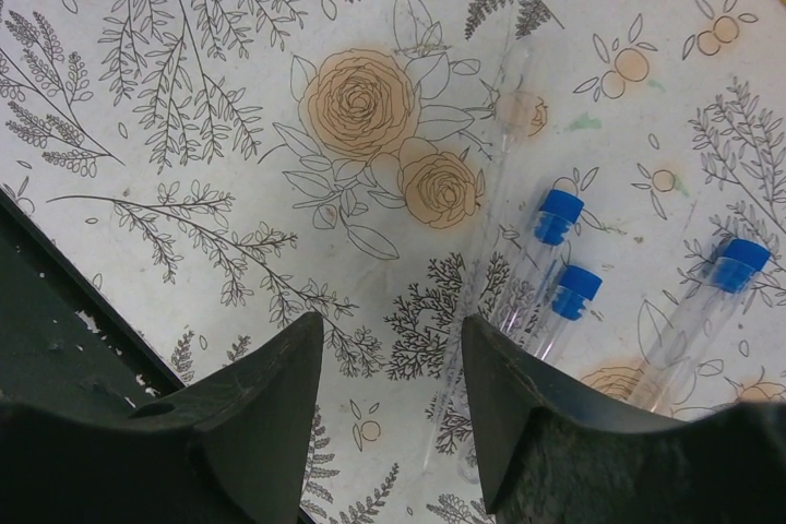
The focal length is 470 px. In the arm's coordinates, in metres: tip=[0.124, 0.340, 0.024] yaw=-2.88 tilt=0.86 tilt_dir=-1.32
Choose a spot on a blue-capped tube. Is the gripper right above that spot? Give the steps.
Blue-capped tube: pixel (703, 313)
Where the gripper would land: (391, 317)
Error right in the image ≈ 0.113 m
Error up in the image ≈ 0.002 m
Image right, in the arm's axes = (cos(yaw), sin(yaw)) = (cos(-2.88), sin(-2.88)) = (-0.966, -0.259)
Image up, in the arm's axes = (-sin(yaw), cos(yaw)) = (0.259, -0.966)
Move = error right × image right + error up × image up = 0.113 × (-0.966, -0.259) + 0.002 × (0.259, -0.966) = (-0.109, -0.031) m
Target = tip + move = (0.124, 0.340) + (-0.109, -0.031) = (0.015, 0.309) m
Distance to move = √((-0.109)² + (-0.031)²) = 0.113 m
Lined up (within 0.02 m)? 0.113 ≥ 0.02, so no
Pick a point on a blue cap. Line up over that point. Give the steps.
Blue cap: pixel (561, 207)
Where the gripper would land: (391, 317)
Error right in the image ≈ 0.057 m
Error up in the image ≈ 0.039 m
Image right, in the arm's axes = (cos(yaw), sin(yaw)) = (cos(-2.88), sin(-2.88)) = (-0.966, -0.259)
Image up, in the arm's axes = (-sin(yaw), cos(yaw)) = (0.259, -0.966)
Move = error right × image right + error up × image up = 0.057 × (-0.966, -0.259) + 0.039 × (0.259, -0.966) = (-0.045, -0.052) m
Target = tip + move = (0.124, 0.340) + (-0.045, -0.052) = (0.079, 0.288) m
Distance to move = √((-0.045)² + (-0.052)²) = 0.069 m
Lined up before the move (within 0.02 m)? 0.069 ≥ 0.02, so no
